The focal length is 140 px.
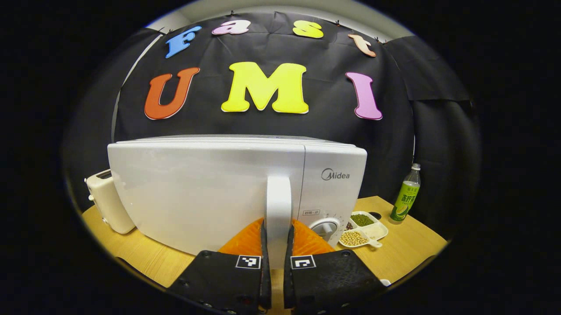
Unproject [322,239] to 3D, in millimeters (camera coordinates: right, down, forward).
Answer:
(35, 74, 94)

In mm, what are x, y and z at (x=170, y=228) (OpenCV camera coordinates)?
(-148, 107, 125)

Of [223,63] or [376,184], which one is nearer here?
[223,63]

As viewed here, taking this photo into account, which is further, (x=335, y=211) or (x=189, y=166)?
(x=335, y=211)

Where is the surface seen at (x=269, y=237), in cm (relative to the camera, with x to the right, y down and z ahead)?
(-0.8, 7.7, 10.4)

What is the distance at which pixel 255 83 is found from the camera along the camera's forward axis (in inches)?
18.67

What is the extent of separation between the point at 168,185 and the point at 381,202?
628 millimetres

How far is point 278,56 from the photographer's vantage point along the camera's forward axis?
0.467 m

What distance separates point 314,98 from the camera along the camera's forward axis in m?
0.498

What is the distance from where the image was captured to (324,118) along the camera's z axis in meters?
0.506

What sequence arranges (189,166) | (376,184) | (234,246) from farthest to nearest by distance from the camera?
(376,184) → (189,166) → (234,246)

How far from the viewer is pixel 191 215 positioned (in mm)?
123

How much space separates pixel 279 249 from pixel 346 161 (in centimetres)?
11.4

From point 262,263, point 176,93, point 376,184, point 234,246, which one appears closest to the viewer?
point 262,263

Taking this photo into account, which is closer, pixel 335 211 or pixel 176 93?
pixel 335 211

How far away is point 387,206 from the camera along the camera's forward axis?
0.383 metres

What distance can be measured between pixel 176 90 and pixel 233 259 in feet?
2.274

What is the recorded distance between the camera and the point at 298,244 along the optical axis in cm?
8.8

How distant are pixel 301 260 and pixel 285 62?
68.7 cm

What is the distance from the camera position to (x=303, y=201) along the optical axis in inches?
5.05

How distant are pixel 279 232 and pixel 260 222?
0.080 feet

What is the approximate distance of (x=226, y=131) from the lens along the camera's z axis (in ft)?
1.580

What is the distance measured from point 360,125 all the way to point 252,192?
1.893 feet
